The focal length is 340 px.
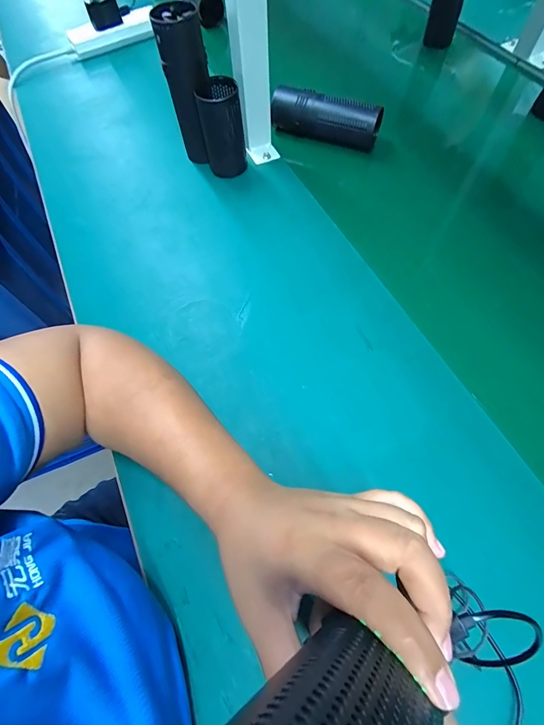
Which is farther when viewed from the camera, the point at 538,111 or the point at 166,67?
the point at 538,111

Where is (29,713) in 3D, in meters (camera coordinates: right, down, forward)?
(-0.107, 0.155, 0.150)

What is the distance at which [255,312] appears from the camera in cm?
39.6

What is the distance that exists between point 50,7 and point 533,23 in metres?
1.031

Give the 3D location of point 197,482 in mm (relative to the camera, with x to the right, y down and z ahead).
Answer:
(-50, 81, 230)

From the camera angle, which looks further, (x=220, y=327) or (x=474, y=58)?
(x=474, y=58)

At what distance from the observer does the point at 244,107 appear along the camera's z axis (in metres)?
0.466

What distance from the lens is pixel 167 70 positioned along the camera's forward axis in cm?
41.2

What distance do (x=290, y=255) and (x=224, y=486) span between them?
0.298m

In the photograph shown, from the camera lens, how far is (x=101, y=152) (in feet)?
1.735

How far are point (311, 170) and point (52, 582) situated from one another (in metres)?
0.641

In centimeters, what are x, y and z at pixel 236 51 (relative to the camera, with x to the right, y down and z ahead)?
(-4.4, -38.1, 41.8)

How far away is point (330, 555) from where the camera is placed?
0.487 feet

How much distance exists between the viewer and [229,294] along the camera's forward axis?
0.410 metres

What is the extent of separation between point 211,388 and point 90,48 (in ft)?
2.451

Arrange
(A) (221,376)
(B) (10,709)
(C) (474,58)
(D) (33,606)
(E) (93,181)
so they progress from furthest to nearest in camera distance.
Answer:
(C) (474,58) > (E) (93,181) > (A) (221,376) > (D) (33,606) > (B) (10,709)

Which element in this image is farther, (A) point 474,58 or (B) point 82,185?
(A) point 474,58

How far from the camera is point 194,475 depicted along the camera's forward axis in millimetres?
232

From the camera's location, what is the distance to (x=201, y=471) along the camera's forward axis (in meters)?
0.232

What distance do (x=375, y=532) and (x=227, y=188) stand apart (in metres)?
0.488

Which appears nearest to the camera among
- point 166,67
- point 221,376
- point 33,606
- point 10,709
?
point 10,709

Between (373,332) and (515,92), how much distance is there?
654mm

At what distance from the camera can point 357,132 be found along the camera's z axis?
499mm
